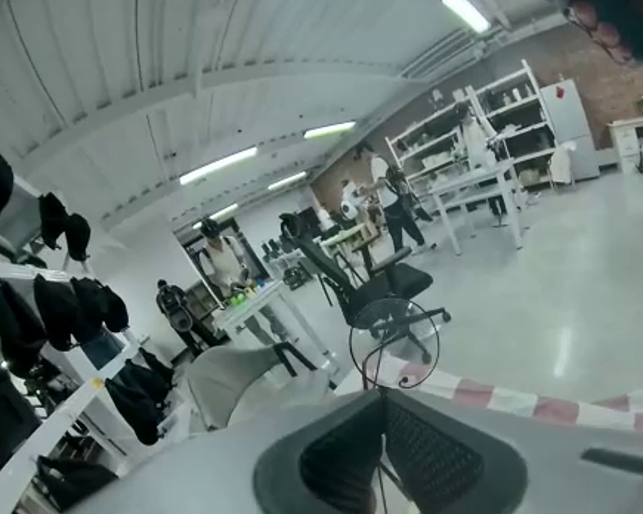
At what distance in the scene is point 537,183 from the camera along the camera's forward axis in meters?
2.611

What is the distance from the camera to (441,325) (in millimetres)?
1385

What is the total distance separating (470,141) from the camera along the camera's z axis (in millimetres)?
2017

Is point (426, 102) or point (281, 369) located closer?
point (281, 369)

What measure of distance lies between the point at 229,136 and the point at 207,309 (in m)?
3.198

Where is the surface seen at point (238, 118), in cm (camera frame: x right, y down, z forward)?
(-121.9, -192.5, 296.2)

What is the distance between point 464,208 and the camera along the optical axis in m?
2.381

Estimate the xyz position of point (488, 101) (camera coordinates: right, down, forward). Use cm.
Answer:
(246.6, -262.9, 258.0)

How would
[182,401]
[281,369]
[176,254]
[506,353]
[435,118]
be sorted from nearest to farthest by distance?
[506,353], [182,401], [281,369], [435,118], [176,254]

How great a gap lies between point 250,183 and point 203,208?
125.8 cm

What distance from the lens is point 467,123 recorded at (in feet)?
6.616

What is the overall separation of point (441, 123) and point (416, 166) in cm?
102.8

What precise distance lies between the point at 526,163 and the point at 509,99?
1.074 m

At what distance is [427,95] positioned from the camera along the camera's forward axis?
3473 mm

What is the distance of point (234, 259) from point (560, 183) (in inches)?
188.49

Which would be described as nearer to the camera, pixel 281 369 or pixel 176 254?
pixel 281 369

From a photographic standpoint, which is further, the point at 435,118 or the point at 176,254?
the point at 176,254

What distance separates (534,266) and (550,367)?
39.10 inches

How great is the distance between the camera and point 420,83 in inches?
134.27

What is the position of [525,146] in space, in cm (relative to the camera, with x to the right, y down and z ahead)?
(307.4, -190.0, 245.7)

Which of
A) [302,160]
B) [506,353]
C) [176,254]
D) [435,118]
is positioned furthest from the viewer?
[302,160]

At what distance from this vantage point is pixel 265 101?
284.6 cm

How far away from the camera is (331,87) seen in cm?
316.6
